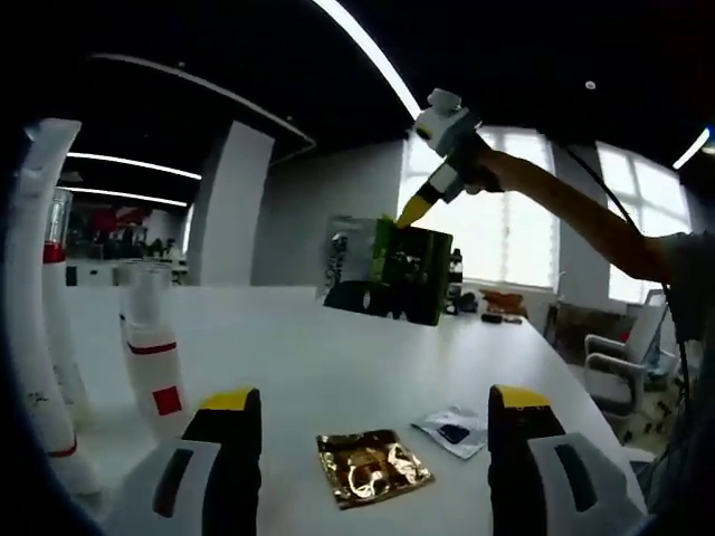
> Is the point at (x=263, y=131) farther from the camera than the point at (x=466, y=470)?
Options: Yes | No
Yes
> For this image, determine the depth of the point at (x=492, y=133).
Options: 198 cm | 406 cm
198 cm
> Between the point at (x=465, y=256) and the point at (x=308, y=235), which is at greater depth?
Options: the point at (x=465, y=256) | the point at (x=308, y=235)
the point at (x=308, y=235)
> Say the depth of the point at (x=469, y=423).
Options: 17 cm | 80 cm | 8 cm | 37 cm
17 cm
> For this image, determine the depth of the point at (x=391, y=322).
Options: 61 cm | 43 cm
61 cm
